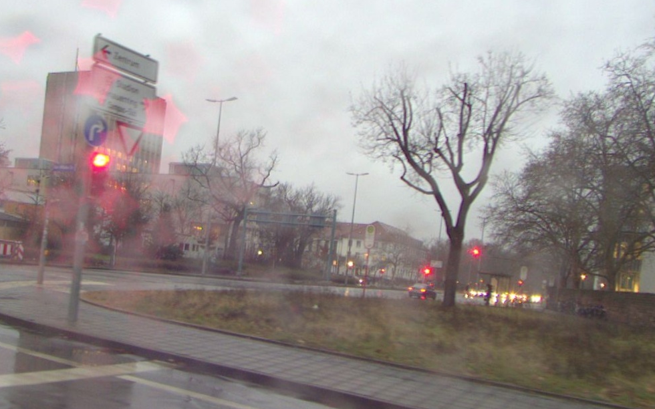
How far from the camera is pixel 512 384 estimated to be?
427 inches

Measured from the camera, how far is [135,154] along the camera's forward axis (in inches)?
508

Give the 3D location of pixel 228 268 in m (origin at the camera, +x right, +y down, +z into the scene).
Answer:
(-11.06, 6.78, 72.15)

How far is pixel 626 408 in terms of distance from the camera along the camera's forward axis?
33.2 ft

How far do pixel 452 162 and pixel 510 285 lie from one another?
26553 mm

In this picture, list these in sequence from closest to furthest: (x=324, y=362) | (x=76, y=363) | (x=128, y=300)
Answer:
(x=76, y=363)
(x=324, y=362)
(x=128, y=300)

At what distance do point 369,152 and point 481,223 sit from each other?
42.6 m

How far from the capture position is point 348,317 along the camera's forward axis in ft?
52.8

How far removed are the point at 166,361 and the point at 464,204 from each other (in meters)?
20.3

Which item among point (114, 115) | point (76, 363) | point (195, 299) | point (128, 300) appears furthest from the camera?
point (195, 299)

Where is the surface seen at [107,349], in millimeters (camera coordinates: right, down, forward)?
(-3555, 2245, 10164)

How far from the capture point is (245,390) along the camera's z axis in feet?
27.5

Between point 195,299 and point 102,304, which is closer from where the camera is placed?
point 102,304

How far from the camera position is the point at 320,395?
28.9 ft

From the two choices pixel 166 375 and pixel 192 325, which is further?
pixel 192 325

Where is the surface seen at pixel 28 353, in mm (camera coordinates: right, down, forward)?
(-4197, 1997, 8637)

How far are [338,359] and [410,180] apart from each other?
19.2 metres

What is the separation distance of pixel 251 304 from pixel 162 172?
535 cm

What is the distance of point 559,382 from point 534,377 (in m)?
0.40

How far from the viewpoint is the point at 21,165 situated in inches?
465

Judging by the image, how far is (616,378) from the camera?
11929 millimetres

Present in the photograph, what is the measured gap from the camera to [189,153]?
13090 mm

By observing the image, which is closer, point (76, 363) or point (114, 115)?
point (76, 363)
